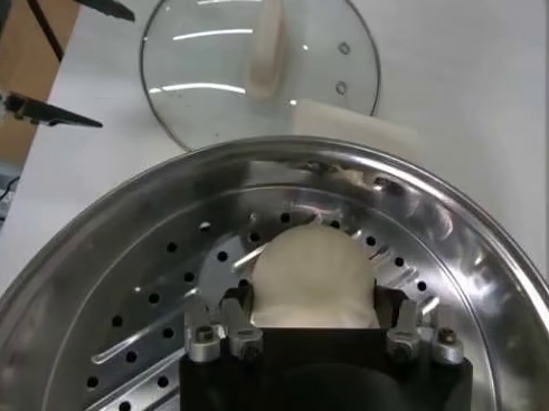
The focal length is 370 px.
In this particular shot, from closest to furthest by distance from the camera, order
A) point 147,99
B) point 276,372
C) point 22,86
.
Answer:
1. point 276,372
2. point 147,99
3. point 22,86

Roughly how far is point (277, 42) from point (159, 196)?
253mm

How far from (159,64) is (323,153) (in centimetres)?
30.7

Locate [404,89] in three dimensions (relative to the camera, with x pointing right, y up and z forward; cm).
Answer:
(16.2, 14.4, 44.8)

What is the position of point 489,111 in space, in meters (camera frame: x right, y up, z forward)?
(0.275, 0.121, 0.452)

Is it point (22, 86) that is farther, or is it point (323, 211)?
point (22, 86)

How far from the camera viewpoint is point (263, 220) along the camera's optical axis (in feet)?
0.829

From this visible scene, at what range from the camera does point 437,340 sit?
0.475 ft

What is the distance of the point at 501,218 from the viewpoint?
0.421m

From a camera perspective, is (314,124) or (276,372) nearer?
(276,372)

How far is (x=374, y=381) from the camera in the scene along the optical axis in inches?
5.04

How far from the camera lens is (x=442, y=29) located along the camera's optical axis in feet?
1.552

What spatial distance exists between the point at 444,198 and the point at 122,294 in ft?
0.653

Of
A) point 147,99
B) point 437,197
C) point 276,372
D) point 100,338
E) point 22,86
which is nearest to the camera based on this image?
point 276,372

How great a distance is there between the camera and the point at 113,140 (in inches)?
15.99

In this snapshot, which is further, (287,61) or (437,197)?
(287,61)

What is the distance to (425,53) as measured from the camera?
1.518 ft

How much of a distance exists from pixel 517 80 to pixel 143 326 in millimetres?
525

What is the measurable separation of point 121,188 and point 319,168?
10.9 cm

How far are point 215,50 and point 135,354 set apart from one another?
1.129 ft

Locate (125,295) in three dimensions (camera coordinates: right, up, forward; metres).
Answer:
(-0.093, -0.056, 0.233)

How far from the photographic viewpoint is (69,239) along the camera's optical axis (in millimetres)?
170

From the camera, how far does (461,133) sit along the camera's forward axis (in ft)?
1.447
